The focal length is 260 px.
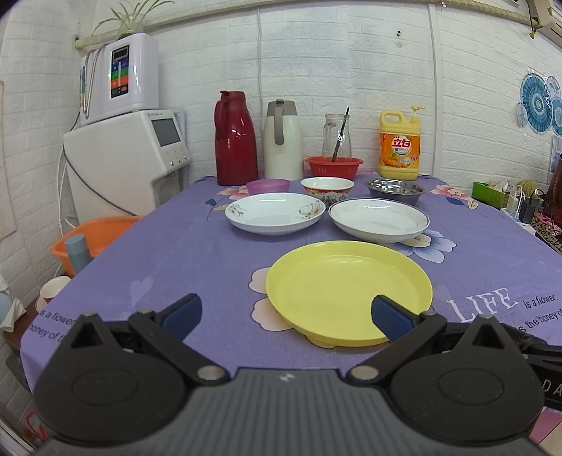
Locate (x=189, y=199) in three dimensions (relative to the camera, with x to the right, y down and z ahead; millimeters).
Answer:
(-262, -89, 645)

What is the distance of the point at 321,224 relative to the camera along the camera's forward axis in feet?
1.533

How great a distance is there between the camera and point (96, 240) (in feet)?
2.420

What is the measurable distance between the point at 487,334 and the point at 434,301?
20.8 cm

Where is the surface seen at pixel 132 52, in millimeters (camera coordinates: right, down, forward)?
(-496, -570, 565)

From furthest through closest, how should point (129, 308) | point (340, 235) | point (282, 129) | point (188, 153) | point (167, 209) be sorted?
point (188, 153), point (282, 129), point (167, 209), point (340, 235), point (129, 308)

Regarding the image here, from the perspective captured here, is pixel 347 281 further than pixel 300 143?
No

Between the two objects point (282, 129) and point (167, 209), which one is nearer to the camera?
point (167, 209)

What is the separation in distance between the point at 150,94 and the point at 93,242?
545 millimetres

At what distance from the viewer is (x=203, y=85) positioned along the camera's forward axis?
812mm

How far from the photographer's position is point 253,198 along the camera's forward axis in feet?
1.728

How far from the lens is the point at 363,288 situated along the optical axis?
288mm

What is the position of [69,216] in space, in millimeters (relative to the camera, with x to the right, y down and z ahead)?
(-873, -64, 758)

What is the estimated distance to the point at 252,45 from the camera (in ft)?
2.467

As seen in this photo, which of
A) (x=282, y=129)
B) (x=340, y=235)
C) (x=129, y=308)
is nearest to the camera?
(x=129, y=308)

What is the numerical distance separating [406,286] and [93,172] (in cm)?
95.1

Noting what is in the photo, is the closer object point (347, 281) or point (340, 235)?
point (347, 281)

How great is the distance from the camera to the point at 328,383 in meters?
0.055

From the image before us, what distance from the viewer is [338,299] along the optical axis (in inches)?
10.72

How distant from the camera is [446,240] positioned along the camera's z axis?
38.9 cm

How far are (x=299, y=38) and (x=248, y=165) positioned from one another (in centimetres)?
50.6

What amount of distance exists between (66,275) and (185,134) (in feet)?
2.130

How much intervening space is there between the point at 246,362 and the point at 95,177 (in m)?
0.863
